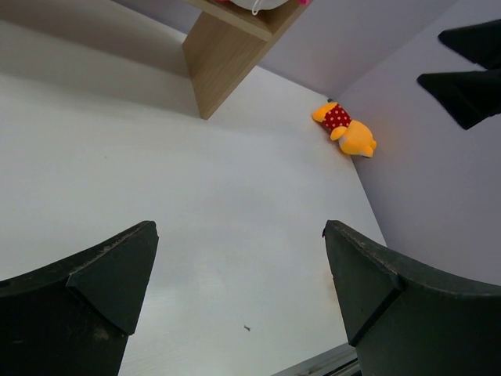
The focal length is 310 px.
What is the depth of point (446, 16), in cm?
80.3
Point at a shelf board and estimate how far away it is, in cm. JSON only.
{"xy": [239, 17], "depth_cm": 40.5}
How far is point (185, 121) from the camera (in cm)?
56.4
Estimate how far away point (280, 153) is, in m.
0.71
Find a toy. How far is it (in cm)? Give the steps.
Location: (355, 139)
Opposite edges: (322, 106), (372, 156)
Span in the image = sqrt((372 - 322)^2 + (156 - 106)^2) = 71 px
Real span ≈ 20.1 cm
Depth = focal length * real span / span in the image = 310 * 20.1 / 71 = 87.8 cm
